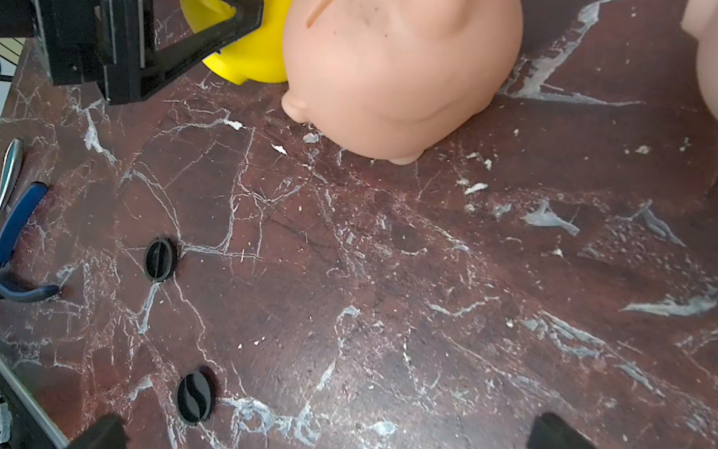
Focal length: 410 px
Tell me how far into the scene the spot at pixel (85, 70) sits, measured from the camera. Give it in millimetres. ~170 mm.
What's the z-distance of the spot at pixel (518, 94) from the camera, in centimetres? ~23.5 cm.
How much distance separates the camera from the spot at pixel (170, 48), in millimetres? ~185 mm.
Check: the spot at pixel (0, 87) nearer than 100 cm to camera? Yes.
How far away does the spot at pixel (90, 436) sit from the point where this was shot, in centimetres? ~8.3 cm.
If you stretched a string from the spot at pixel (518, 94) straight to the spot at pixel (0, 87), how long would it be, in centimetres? ~68.9 cm.
